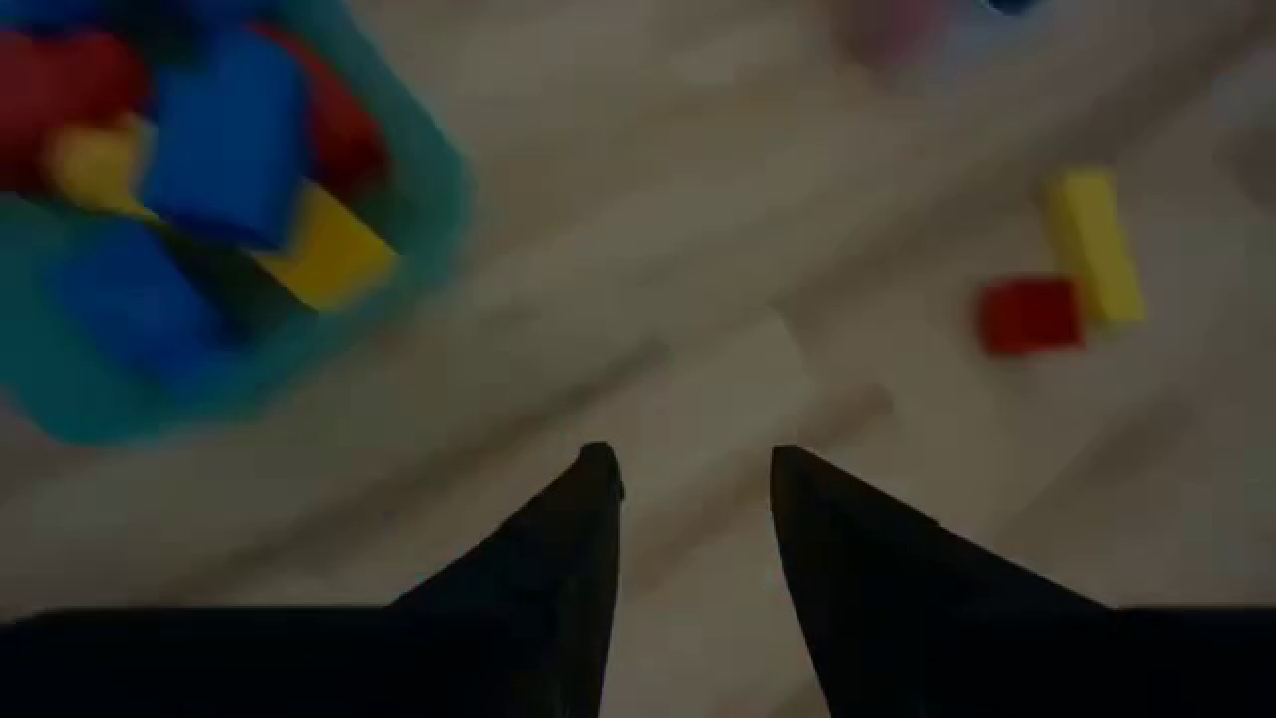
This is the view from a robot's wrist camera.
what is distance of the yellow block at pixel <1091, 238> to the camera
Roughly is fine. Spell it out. twelve inches
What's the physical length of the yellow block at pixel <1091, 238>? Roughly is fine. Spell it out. three inches
